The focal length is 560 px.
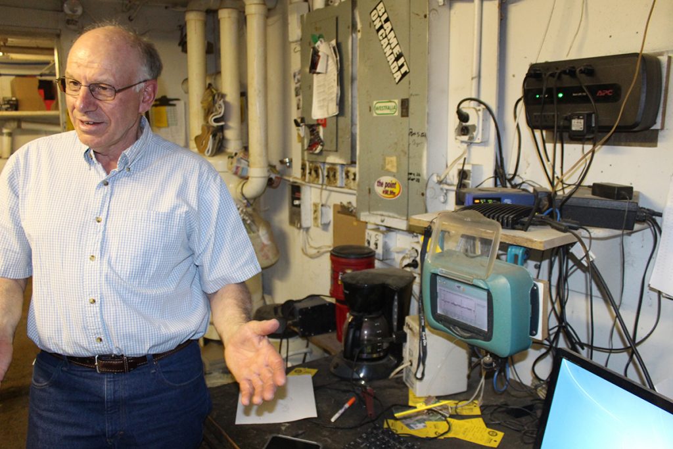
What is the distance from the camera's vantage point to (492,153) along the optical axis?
1.95m

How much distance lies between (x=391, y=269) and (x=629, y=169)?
0.87m

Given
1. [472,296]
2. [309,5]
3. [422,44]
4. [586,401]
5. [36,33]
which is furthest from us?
[36,33]

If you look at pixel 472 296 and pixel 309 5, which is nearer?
pixel 472 296

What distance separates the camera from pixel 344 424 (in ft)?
5.31

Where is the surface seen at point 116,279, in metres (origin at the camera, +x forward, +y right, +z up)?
(1.36, -0.53, -0.13)

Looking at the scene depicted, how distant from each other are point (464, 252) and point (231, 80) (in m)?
2.25

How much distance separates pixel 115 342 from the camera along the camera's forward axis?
4.49ft

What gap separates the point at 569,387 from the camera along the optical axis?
120cm

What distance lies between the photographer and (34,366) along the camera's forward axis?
1.48 metres

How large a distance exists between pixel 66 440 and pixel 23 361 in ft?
9.26

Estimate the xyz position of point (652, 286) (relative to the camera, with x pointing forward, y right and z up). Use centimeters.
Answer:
(153, 86, -17)

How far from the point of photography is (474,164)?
2025mm

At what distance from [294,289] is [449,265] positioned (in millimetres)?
2135

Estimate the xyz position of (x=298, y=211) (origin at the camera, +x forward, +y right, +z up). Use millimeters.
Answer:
(3307, -222, 77)

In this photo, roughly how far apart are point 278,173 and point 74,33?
1.62m

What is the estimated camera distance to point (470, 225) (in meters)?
1.49

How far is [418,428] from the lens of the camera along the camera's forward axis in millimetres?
1589

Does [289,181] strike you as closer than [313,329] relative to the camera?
No

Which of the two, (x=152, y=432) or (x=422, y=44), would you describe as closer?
(x=152, y=432)

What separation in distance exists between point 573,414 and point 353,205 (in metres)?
1.73

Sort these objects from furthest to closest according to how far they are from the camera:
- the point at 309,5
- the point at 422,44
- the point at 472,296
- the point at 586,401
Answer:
1. the point at 309,5
2. the point at 422,44
3. the point at 472,296
4. the point at 586,401

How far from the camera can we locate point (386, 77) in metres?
2.28
